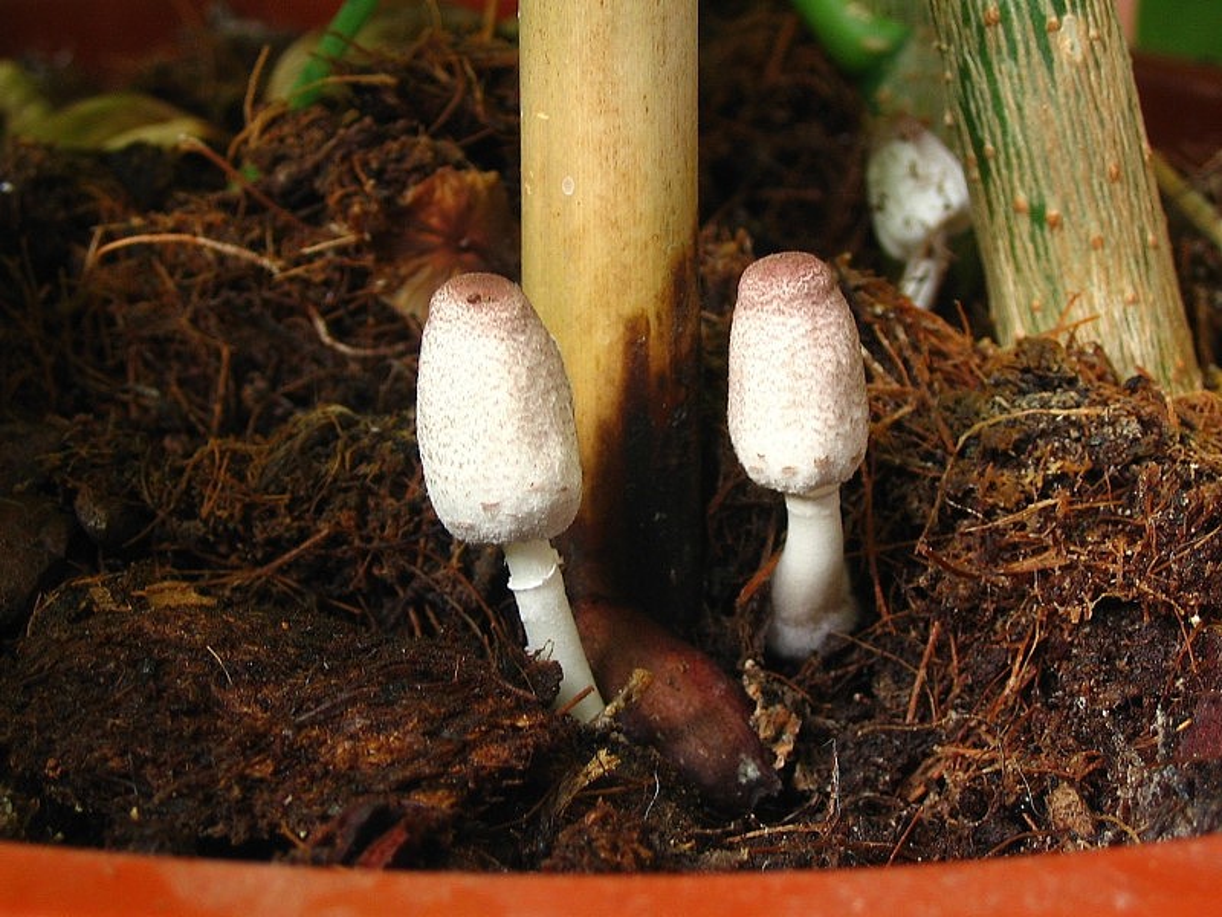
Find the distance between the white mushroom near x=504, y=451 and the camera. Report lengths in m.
0.203 m

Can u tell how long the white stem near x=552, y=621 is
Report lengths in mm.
23 mm

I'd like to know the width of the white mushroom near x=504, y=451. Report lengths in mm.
17 mm

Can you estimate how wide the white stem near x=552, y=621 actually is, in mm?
6 mm

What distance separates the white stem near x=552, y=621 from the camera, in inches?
8.8 in

